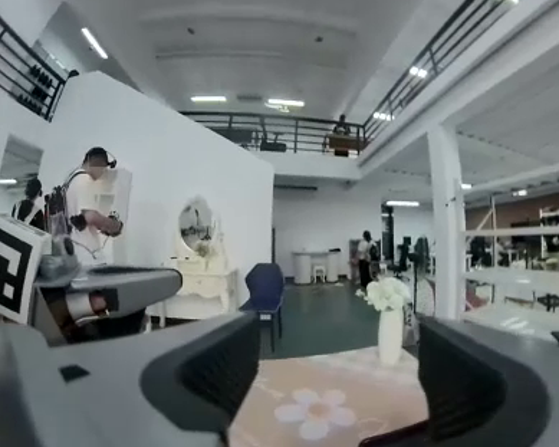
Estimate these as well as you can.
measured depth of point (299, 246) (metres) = 5.48
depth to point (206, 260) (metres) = 2.64
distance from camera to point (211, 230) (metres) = 2.76
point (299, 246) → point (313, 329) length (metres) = 2.91
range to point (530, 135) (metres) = 1.73
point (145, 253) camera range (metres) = 2.76
